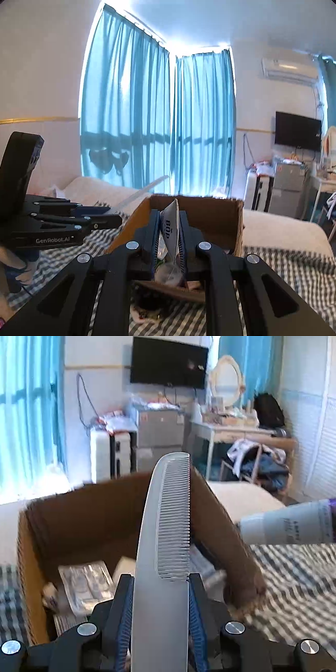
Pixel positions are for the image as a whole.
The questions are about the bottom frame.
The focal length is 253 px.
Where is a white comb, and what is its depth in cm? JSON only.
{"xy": [164, 548], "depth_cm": 11.6}
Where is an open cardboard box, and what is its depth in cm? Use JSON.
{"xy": [70, 524], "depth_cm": 35.9}
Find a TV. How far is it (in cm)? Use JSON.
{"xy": [168, 362], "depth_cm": 186.0}
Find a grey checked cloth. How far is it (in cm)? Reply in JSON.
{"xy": [312, 605], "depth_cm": 35.2}
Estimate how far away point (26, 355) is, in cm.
152.8
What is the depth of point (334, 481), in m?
1.946
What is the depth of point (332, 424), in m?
1.834
